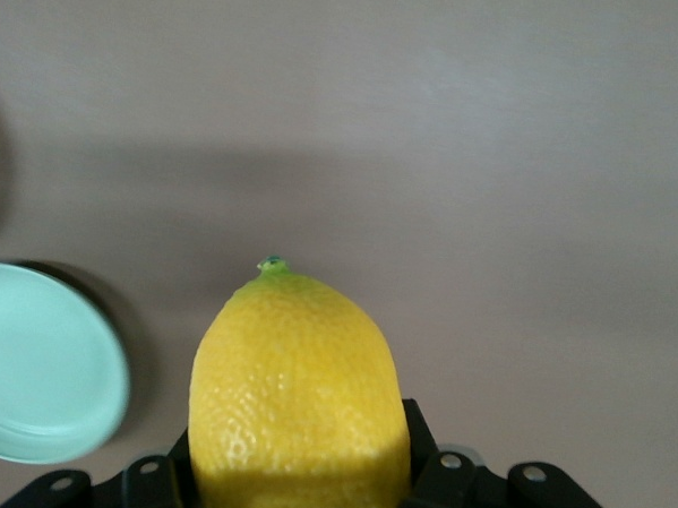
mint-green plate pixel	x=40, y=366
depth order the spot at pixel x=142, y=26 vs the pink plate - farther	Not in the image
